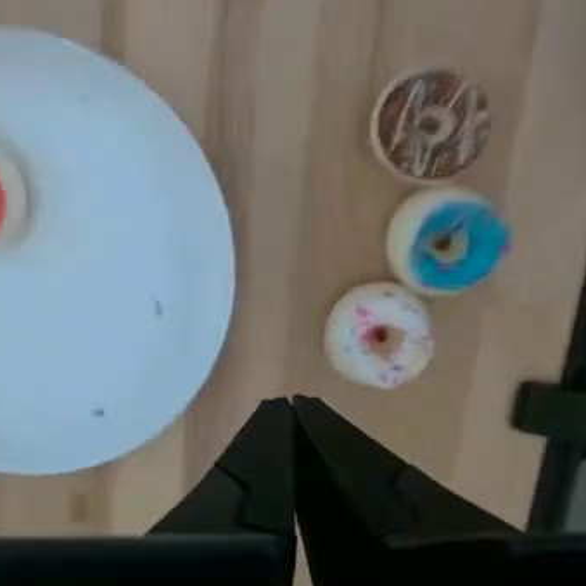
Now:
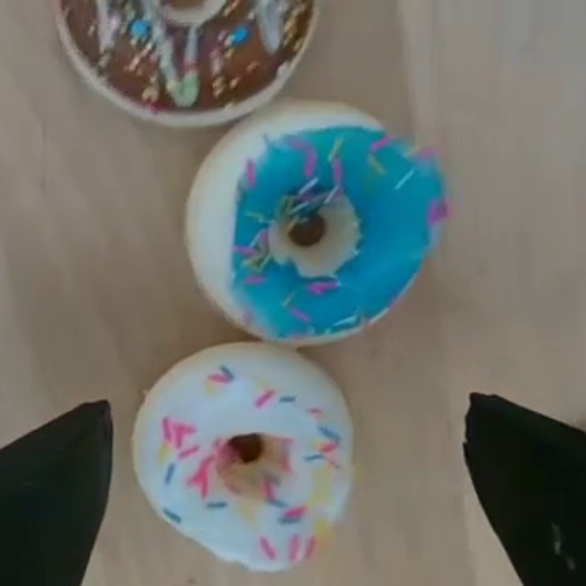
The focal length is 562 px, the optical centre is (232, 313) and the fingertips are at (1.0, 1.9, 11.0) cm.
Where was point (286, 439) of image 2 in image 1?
[405, 331]
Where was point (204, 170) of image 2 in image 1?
[406, 204]
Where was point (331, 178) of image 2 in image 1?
[463, 224]
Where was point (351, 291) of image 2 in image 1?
[458, 273]
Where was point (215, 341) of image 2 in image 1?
[382, 280]
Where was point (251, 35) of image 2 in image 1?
[454, 155]
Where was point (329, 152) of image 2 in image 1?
[467, 213]
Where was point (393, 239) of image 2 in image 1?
[481, 256]
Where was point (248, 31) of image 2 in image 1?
[453, 153]
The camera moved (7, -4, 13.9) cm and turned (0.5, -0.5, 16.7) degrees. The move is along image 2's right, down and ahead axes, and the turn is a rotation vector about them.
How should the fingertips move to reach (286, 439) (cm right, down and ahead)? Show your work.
Match in image 1: (405, 331)
Lens distortion: small
Without the rotation = (405, 331) rotated by (-0.5, 0.5, -16.7) degrees = (409, 285)
Shift in y = 285 − 439 = -154 px
Pixels from centre = 285 − 313 = -28 px
Depth = (focal length × move down − pixels from centre × move ahead) ÷ shift = (562 × (-4) − (-28) × 13.9) ÷ (-154) = (-2248 − (-389.2)) ÷ (-154) = -1858.8 ÷ (-154) = 12.1 cm
Right of the camera = (x − centre x) × depth ÷ focal length = (286 − 232) × 12.1 ÷ 562 = 1.2 cm
Down from the camera = (y − centre y) × depth ÷ focal length = (439 − 313) × 12.1 ÷ 562 = 2.7 cm
Offset = (right, down, depth) − fingertips = (1.2, 2.7, 12.1) − (1.0, 1.9, 11.0) = (0.2, 0.8, 1.1) cm
Between the fingers? maybe
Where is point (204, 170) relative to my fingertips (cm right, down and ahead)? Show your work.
Match in image 1: (406, 204)
Lens distortion: small
Without the rotation = (406, 204) rotated by (-0.5, 0.5, -16.7) degrees = (373, 163)
Shift in x = 373 − 204 = 169 px
Pixels from centre = 373 − 232 = 141 px
Depth = (focal length × move right − pixels from centre × move ahead) ÷ shift = (562 × 7 − 141 × 13.9) ÷ 169 = (3934 − 1959.9) ÷ 169 = 1974.1 ÷ 169 = 11.7 cm
Right of the camera = (x − centre x) × depth ÷ focal length = (204 − 232) × 11.7 ÷ 562 = -0.6 cm
Down from the camera = (y − centre y) × depth ÷ focal length = (170 − 313) × 11.7 ÷ 562 = -3.0 cm
Offset = (right, down, depth) − fingertips = (-0.6, -3.0, 11.7) − (1.0, 1.9, 11.0) = (-1.6, -4.9, 0.7) cm
Between the fingers? no
